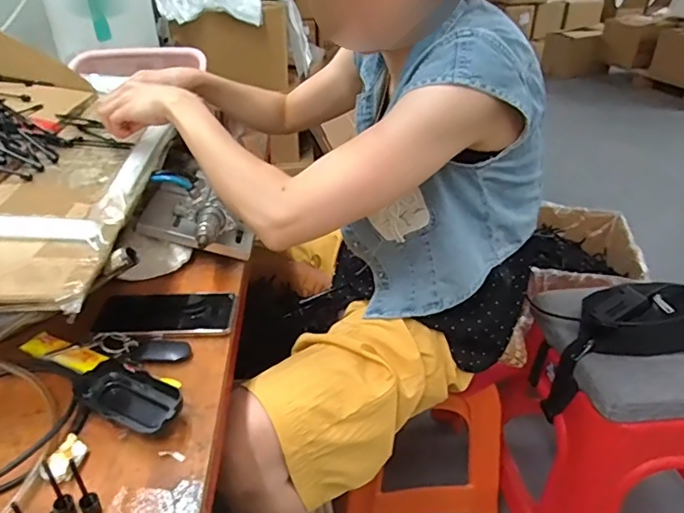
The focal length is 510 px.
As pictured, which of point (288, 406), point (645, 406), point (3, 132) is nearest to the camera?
point (288, 406)

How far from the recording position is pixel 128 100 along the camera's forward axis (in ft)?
2.11

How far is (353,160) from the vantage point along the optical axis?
1.812 ft

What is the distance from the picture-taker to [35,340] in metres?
0.56

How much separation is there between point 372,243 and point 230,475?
354 millimetres

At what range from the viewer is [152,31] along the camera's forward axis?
220.9 cm

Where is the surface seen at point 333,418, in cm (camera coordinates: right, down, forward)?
(-1.0, 20.0, 63.1)

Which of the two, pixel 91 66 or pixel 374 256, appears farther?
pixel 91 66

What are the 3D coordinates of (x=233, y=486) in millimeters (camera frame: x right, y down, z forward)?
(-128, 271, 596)

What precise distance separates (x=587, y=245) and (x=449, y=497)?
0.81 m

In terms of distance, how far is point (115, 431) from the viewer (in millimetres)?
463

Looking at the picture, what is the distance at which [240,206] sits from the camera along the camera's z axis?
0.57 metres

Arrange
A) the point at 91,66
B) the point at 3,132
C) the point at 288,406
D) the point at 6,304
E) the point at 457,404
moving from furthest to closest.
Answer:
the point at 91,66
the point at 457,404
the point at 3,132
the point at 288,406
the point at 6,304

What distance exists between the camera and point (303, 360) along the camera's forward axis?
65.4 centimetres

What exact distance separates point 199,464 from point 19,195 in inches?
15.65

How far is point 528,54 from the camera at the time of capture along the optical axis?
23.28 inches

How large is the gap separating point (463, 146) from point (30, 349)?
0.55m

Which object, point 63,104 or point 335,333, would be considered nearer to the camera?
point 335,333

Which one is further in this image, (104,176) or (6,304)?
(104,176)

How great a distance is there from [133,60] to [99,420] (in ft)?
3.28

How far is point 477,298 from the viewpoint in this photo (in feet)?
2.40

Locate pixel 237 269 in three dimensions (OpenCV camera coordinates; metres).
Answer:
(-0.144, 0.018, 0.699)

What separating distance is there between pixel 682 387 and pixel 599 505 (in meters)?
0.27
